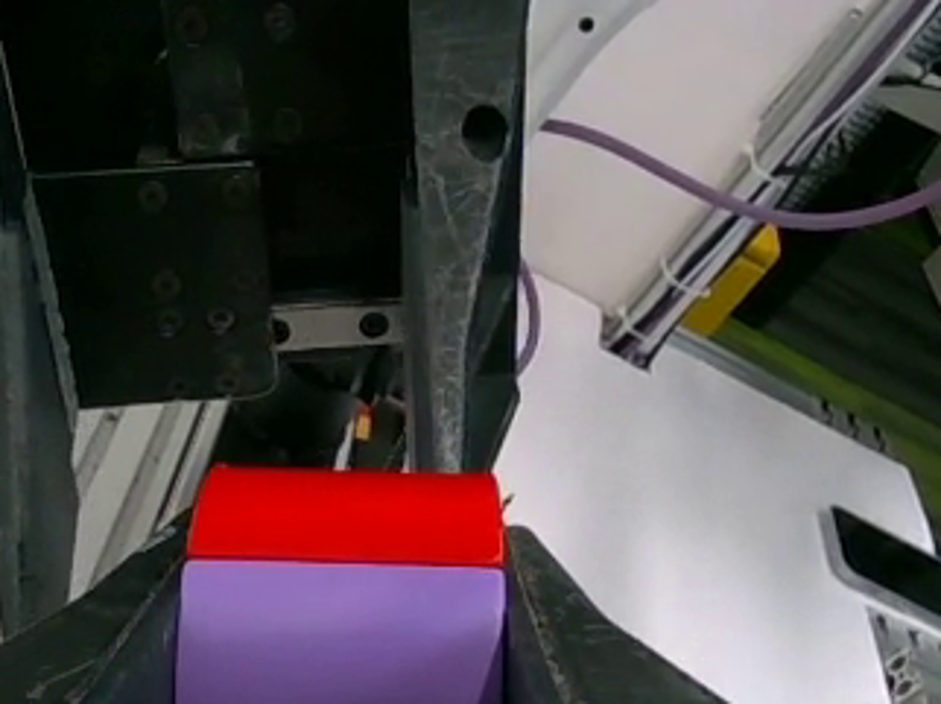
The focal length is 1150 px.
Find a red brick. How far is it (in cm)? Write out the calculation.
Pixel: (346, 518)
Opposite edges: (194, 513), (501, 521)
Span in pixels = √((501 - 194)² + (521 - 513)²) = 307 px
True span ≈ 3.2 cm
Distance from the camera = focal length · true span / span in pixels = 1150 · 3.2 / 307 = 12.0 cm
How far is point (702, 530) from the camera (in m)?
0.821
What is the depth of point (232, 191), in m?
0.197
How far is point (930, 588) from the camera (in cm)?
90.4
